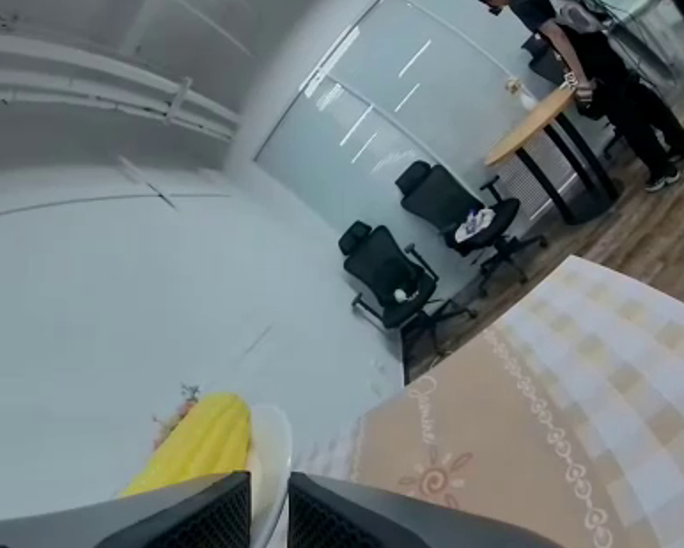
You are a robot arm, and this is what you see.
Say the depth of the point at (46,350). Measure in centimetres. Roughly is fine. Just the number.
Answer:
42
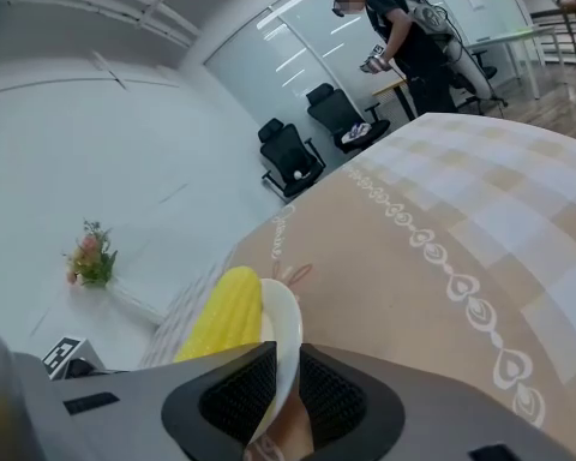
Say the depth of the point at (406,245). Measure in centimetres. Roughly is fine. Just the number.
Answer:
12
